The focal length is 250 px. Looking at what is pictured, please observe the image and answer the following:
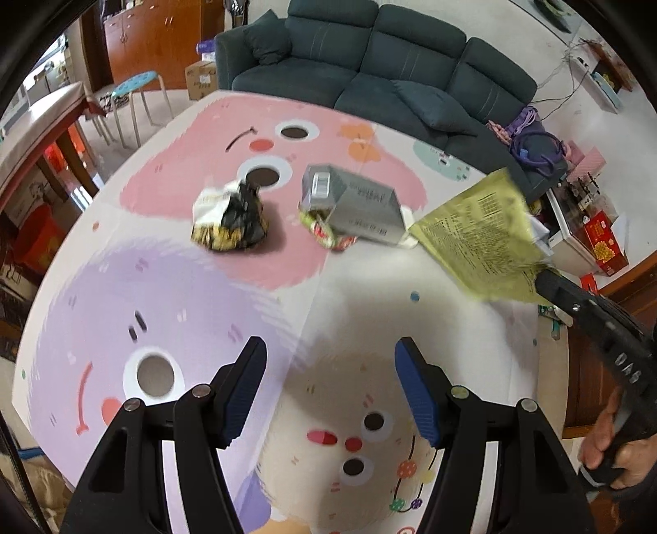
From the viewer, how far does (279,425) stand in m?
0.171

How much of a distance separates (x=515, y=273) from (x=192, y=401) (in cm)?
22.5

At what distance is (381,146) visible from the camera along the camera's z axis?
0.347 m

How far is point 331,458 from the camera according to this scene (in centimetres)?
16.5

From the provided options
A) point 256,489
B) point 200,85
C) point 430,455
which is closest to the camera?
point 256,489

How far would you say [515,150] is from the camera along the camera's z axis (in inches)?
40.45

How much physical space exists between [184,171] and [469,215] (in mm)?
320

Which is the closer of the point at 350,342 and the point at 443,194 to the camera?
the point at 350,342

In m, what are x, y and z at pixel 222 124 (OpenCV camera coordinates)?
(-0.163, -0.238, 0.315)

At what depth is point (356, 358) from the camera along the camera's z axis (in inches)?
8.10

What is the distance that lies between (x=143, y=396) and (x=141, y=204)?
8.45 inches

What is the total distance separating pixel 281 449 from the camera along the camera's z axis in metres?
0.163

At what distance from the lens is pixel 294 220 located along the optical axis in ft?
0.839

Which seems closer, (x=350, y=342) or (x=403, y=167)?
(x=350, y=342)

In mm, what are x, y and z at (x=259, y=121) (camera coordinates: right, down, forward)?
(-106, -244, 330)

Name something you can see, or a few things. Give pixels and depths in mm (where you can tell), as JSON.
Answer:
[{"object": "dark sofa", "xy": [369, 61], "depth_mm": 1155}, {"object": "crumpled black-and-gold wrapper", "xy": [230, 217], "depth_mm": 188}, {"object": "blue stool", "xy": [136, 86]}, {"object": "grey carton", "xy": [352, 205], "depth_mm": 219}, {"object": "cartoon tablecloth", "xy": [164, 296], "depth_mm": 197}]

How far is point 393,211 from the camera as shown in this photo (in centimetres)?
24.8

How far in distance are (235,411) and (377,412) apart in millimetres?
151
